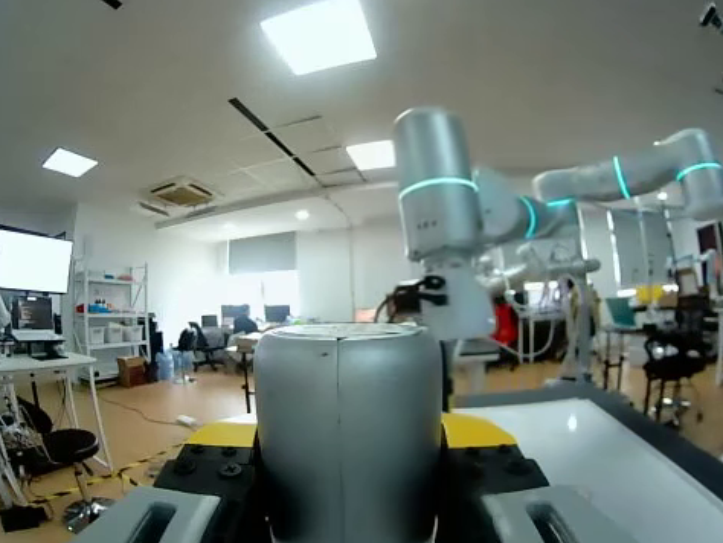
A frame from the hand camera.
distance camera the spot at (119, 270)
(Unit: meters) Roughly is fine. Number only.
3.8
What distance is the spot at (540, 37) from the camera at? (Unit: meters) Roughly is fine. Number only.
1.5
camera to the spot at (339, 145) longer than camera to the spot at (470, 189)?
Yes
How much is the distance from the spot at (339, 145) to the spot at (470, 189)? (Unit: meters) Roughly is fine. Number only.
3.1
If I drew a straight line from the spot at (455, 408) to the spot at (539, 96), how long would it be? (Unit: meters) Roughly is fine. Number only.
2.7
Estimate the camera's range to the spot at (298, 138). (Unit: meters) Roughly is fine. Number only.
2.9
